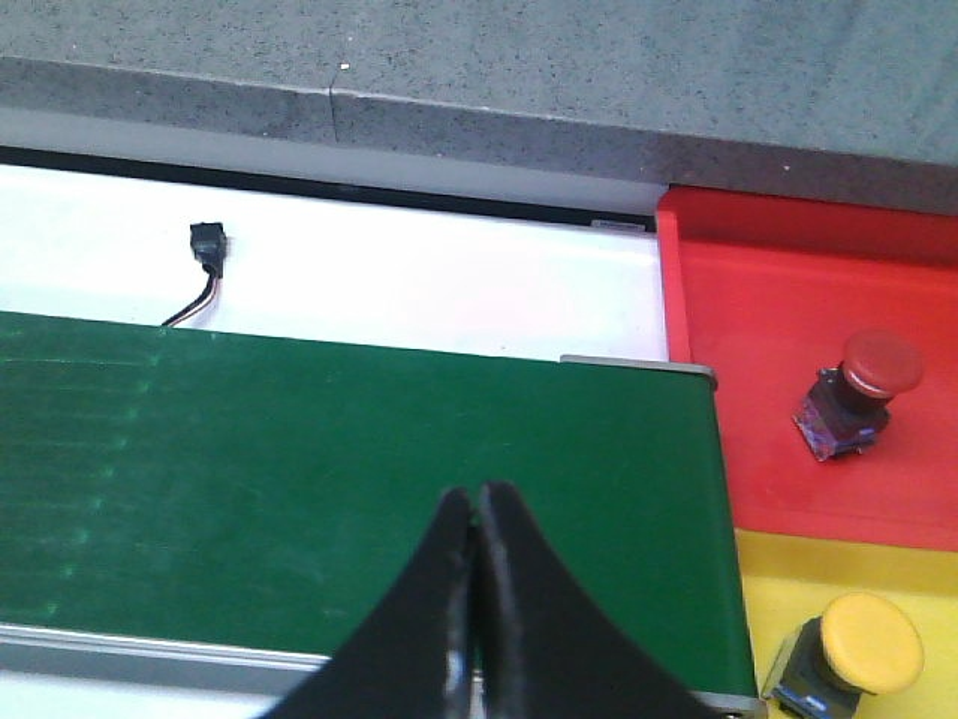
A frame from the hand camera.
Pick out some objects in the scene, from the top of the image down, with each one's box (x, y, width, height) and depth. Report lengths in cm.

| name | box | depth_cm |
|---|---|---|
| black cable connector | [162, 223, 66, 104] | 47.9 |
| green board | [0, 313, 754, 382] | 32.0 |
| yellow bin | [736, 530, 222, 189] | 37.4 |

